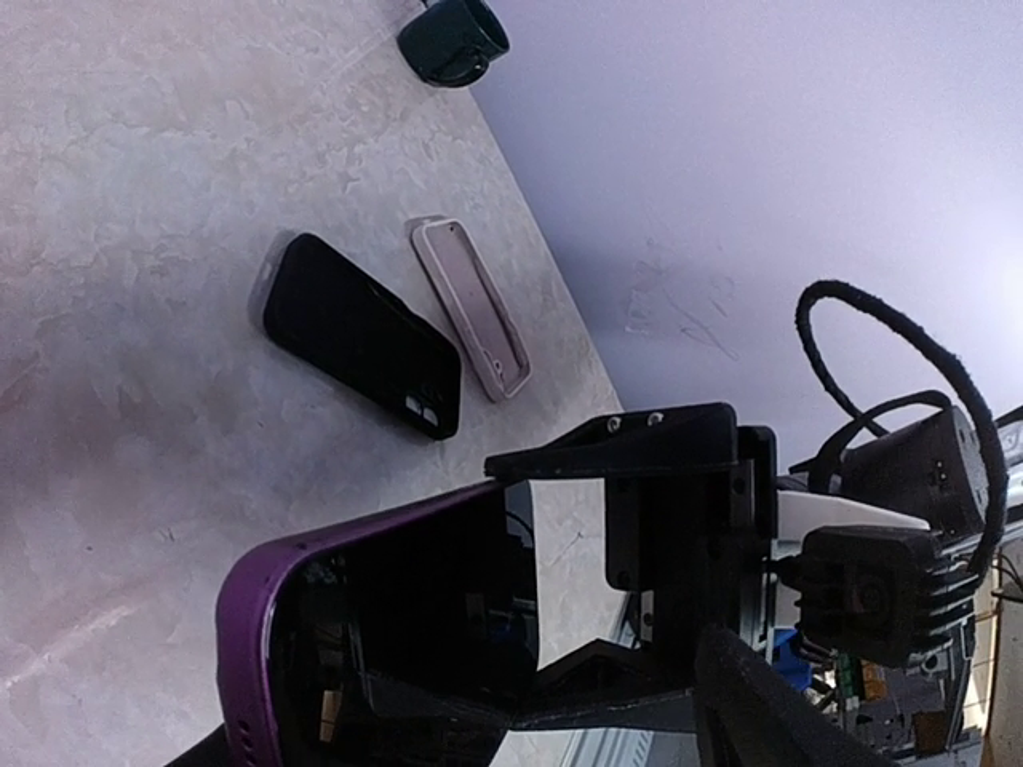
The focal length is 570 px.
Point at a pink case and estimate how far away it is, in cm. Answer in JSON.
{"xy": [449, 256], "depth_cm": 45.3}
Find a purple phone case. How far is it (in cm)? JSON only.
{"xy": [246, 600], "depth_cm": 6.0}
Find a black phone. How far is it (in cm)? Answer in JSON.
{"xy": [328, 312], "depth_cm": 30.9}
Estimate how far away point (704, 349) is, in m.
0.72
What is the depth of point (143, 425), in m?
0.20
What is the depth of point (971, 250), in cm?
52.5
